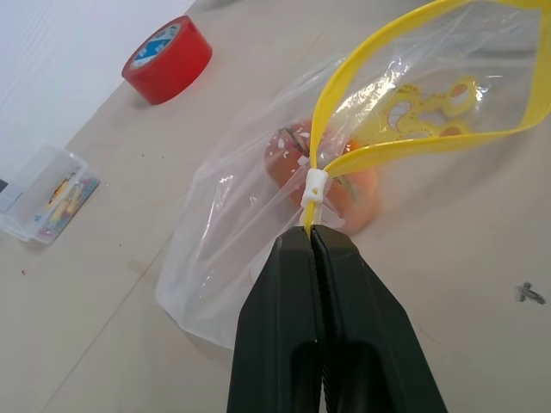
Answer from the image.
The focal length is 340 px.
Prompt: Checking: how far is point (151, 261) from my camera right now?
Response: roughly 249 millimeters

Prompt: For this image, is point (26, 18) less than 280 millimeters away from the camera? Write 1 for yes and 0 for no.
Response: 0

Prompt: Along the viewing direction, how far away is point (230, 58)?
Response: roughly 389 millimeters

Prompt: What's the camera depth reading for point (353, 249)?
Response: roughly 78 millimeters

Prompt: Straight-line distance, point (230, 58) to point (26, 18)?
Response: roughly 446 millimeters

